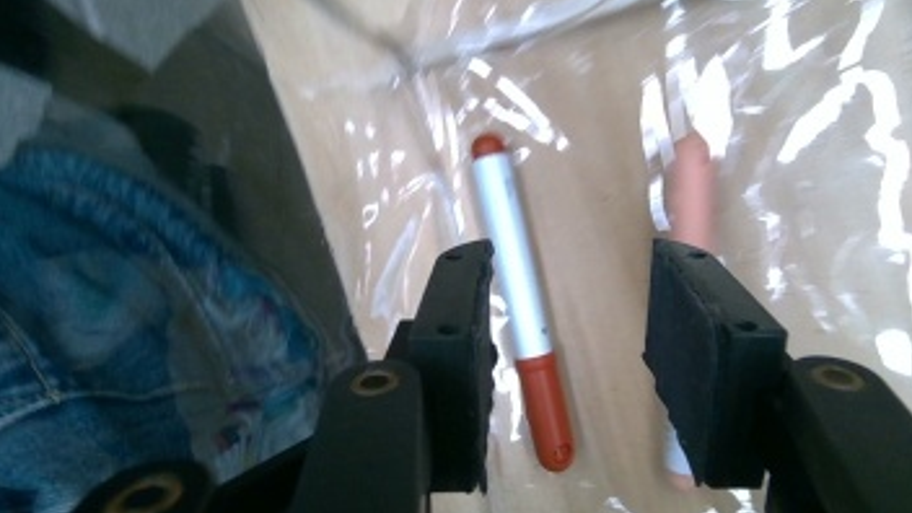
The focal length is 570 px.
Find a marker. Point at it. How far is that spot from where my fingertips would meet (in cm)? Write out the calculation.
Where the fingertips would meet: pixel (566, 278), depth ≈ 11.2 cm
Marker: pixel (537, 361), depth ≈ 22.2 cm
Forward = object depth - fingertip depth = 22.2 - 11.2 = 11.0 cm
Right of the fingertips ≈ -0.3 cm
Down from the fingertips ≈ 3.9 cm
Distance = sqrt(forward^2 + right^2 + down^2) = sqrt(11.0^2 + (-0.3)^2 + 3.9^2) = 11.7 cm
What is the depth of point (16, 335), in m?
0.212
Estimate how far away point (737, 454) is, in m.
0.076
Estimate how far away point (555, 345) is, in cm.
23.2
